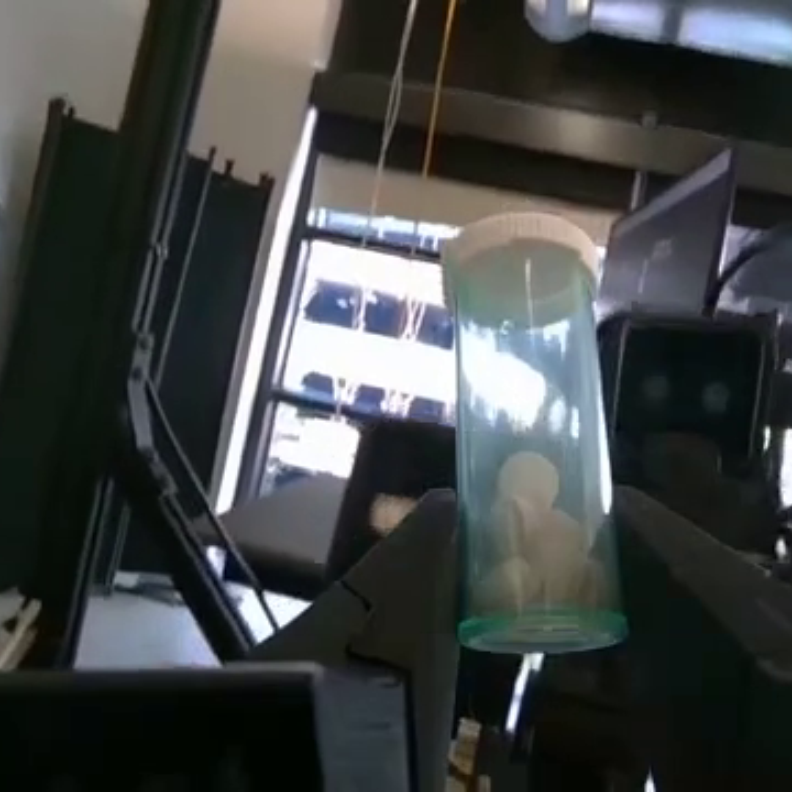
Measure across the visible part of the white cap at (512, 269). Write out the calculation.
Real size ~ 2.4 cm
Edge pixels: (445, 269), (599, 269)
Size in the image = 599 - 445 = 154 px
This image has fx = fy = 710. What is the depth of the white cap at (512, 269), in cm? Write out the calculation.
Distance from the camera = focal length * real size / size in the image = 710 * 2.4 / 154 = 11.1 cm
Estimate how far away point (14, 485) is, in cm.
271.1
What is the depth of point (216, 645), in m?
0.453
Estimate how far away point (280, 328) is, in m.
3.505
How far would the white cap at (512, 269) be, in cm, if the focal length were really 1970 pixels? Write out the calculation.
Distance from the camera = focal length * real size / size in the image = 1970 * 2.4 / 154 = 30.7 cm
